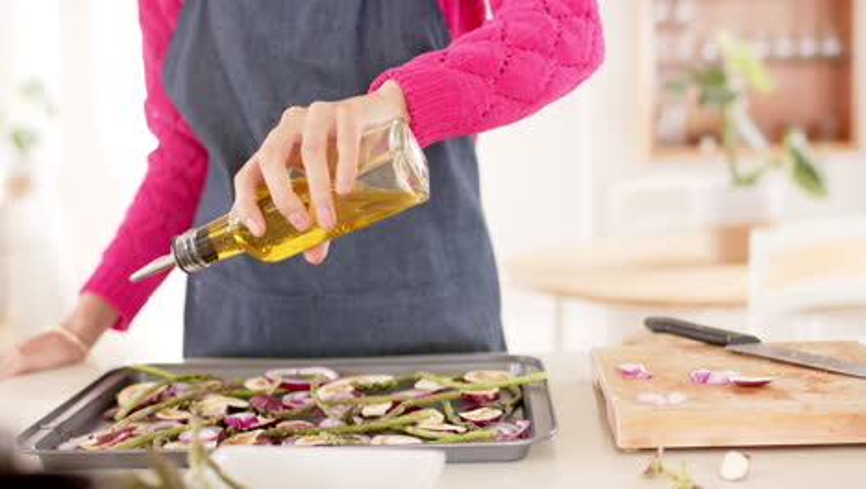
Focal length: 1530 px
1. I'd like the real length of the red onion slice @ (300, 376), please. A rough figure will do.
approx. 6 centimeters
2. The glass oil bottle: how wide? A rough figure will do.
approx. 6 centimeters
3. The glass oil bottle @ (356, 210) is how far from the red onion slice @ (300, 376)? A rough figure will do.
approx. 22 centimeters
